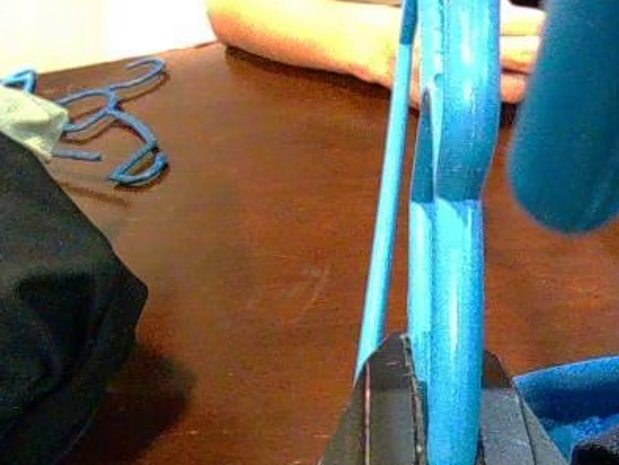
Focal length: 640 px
Prompt: How far does the point at [231, 10] lie from the point of view of this shot? A rough figure will do. Say it as you would aloud.
Response: Five hundred seventy-one millimetres.

Prompt: Can you tell how far the point at [423, 446] is from the camera? A rough figure will do. Say it as you would aloud.
Response: Seventy-two millimetres.

Prompt: please estimate depth for the point at [19, 124]
A rough figure will do. Say it as you would aloud.
Response: Three hundred forty-six millimetres.

Prompt: If you stretched a string from the point at [274, 88] straight to the point at [333, 234], how long would it be? A rough figure will do. Say it as you would aloud.
Response: Two hundred fifteen millimetres.

